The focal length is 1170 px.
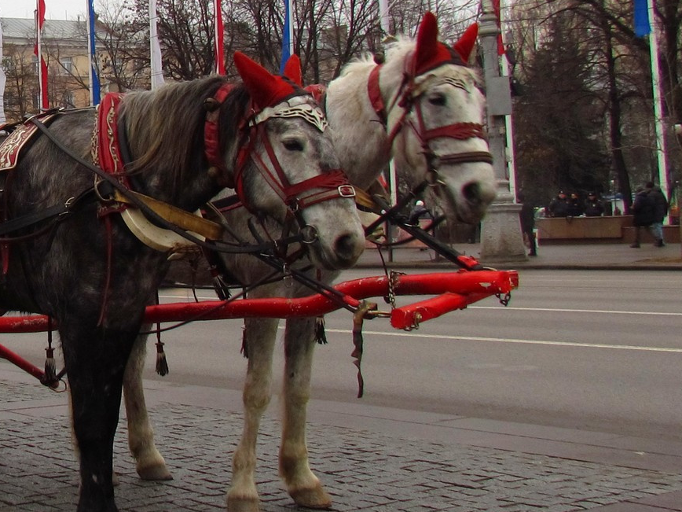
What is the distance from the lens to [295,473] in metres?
6.14

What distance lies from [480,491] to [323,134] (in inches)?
97.8

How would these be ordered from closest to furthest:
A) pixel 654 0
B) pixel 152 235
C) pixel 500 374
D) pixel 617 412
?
1. pixel 152 235
2. pixel 617 412
3. pixel 500 374
4. pixel 654 0

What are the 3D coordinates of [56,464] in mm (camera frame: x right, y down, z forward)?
(-1786, 1313, 7298)

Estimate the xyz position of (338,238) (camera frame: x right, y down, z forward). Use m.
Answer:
(-0.01, -0.07, 4.71)

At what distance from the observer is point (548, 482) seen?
6739mm

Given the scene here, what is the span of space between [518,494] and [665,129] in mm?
30416

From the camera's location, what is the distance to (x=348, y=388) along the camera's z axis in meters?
10.4

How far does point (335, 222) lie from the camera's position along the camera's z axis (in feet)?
15.6

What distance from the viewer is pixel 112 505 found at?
16.8 ft

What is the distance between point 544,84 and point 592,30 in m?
7.60

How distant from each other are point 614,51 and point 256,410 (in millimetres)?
43804

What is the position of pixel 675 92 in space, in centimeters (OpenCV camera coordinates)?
(1047, -520, 3838)

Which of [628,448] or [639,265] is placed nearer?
[628,448]

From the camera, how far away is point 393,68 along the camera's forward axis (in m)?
6.29

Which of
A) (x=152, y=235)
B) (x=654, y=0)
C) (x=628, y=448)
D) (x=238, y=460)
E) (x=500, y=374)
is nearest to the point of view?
(x=152, y=235)

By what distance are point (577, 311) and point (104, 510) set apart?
11.7 metres

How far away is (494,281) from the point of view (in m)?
5.20

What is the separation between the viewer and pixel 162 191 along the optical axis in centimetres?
511

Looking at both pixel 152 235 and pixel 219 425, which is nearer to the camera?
pixel 152 235

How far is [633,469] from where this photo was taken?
7.08m

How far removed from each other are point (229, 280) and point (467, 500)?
1684 mm

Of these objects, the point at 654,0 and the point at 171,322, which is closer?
the point at 171,322
